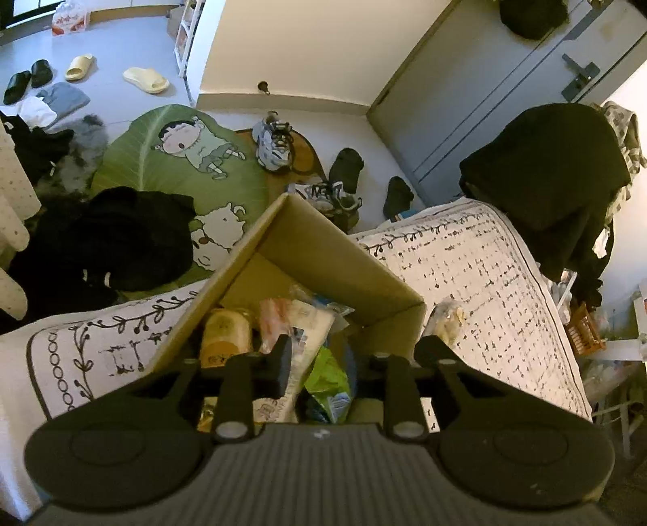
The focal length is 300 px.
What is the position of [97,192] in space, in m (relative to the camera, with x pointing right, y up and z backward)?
(-0.628, 0.216, -0.656)

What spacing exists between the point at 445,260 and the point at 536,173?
35.2 cm

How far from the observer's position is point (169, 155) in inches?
32.36

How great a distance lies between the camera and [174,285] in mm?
659

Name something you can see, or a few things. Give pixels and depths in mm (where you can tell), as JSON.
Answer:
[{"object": "white wrapper", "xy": [307, 323], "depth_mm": 240}, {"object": "green bag", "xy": [327, 376], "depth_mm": 215}, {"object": "small clear bag", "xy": [447, 319]}, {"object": "yellow-orange pack", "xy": [224, 336], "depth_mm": 197}]

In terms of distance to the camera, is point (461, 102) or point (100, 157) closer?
point (100, 157)

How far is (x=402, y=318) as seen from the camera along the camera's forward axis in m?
0.26

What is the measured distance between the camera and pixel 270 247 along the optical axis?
277 mm

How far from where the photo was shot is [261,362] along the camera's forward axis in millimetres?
98

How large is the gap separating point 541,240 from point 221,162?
36.75 inches

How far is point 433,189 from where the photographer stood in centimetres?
127.0

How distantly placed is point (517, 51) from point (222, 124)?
1188 mm

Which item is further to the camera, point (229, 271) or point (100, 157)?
point (100, 157)

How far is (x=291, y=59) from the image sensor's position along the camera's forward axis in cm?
96.4

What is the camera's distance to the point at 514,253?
1.760 ft

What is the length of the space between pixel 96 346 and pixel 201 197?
70.2 cm

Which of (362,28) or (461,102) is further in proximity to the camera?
(461,102)

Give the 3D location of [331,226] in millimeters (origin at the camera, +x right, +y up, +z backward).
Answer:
(9, 33, -231)
